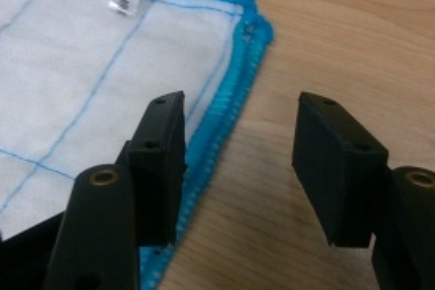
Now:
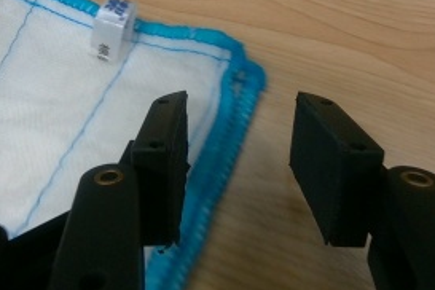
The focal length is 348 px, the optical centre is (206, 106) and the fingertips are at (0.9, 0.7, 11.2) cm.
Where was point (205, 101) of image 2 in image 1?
[218, 52]
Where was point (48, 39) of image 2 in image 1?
out of view
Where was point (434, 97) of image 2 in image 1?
[433, 52]
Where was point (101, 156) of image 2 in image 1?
[122, 98]
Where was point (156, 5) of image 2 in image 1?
out of view
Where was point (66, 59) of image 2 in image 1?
[86, 11]
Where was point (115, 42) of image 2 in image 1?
out of view
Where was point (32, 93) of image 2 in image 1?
[53, 37]
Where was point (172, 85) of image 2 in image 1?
[188, 36]
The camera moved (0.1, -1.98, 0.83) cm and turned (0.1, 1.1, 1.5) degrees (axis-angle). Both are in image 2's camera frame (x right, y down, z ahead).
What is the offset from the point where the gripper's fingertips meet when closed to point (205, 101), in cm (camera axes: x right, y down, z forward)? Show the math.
Same point in image 1: (218, 52)
Lens distortion: small
Without the rotation = (218, 52) rotated by (-0.1, -1.1, -1.5) degrees = (210, 52)
Disparity in y = 52 - 101 = -49 px
Pixels from centre = 52 - 106 = -54 px
Depth = (focal length · move down - pixels from centre · move ahead) / disparity = (348 · (-1.98) - (-54) · 0.83) / (-49) = (-689.04 - (-44.82)) / (-49) = -644.22 / (-49) = 13.1 cm
Right of the camera = (x - centre x) · depth / focal length = (205 - 206) · 13.1 / 348 = 0.0 cm
Down from the camera = (y - centre y) · depth / focal length = (101 - 106) · 13.1 / 348 = -0.2 cm
From the fingertips = (right, down, depth) - fingertips = (0.0, -0.2, 13.1) - (0.9, 0.7, 11.2) = (-0.9, -0.9, 1.9) cm
Would closing now pinch that exact spot? no
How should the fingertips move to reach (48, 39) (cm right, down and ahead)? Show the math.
Same point in image 1: out of view, so can't triangulate
Depth ≈ 14.5 cm
Right of the camera = (x - centre x) · depth / focal length = (48 - 206) · 14.5 / 348 = -6.6 cm
Down from the camera = (y - centre y) · depth / focal length = (39 - 106) · 14.5 / 348 = -2.8 cm
From the fingertips = (right, down, depth) - fingertips = (-6.6, -2.8, 14.5) - (0.9, 0.7, 11.2) = (-7.5, -3.5, 3.3) cm
Would closing now pinch that exact spot? no
